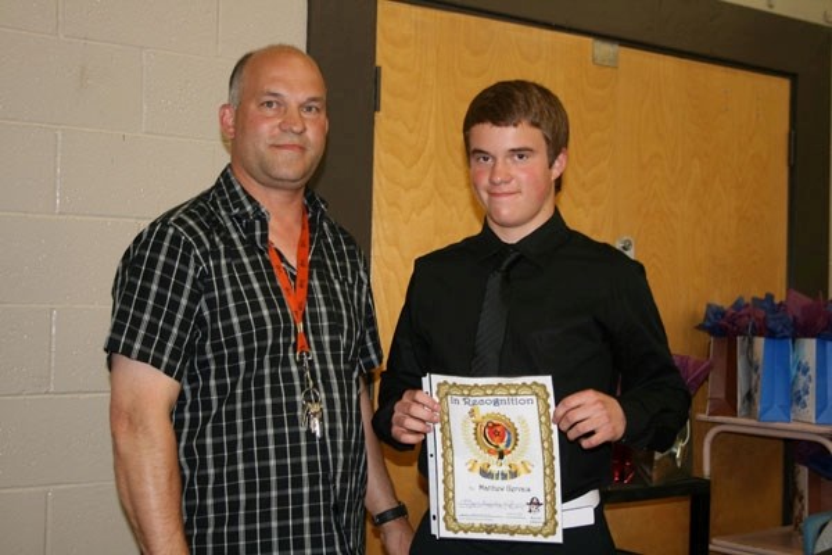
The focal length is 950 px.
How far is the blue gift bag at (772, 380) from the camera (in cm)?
327.3
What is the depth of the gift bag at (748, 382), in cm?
337.7
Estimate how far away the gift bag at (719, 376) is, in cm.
347.1
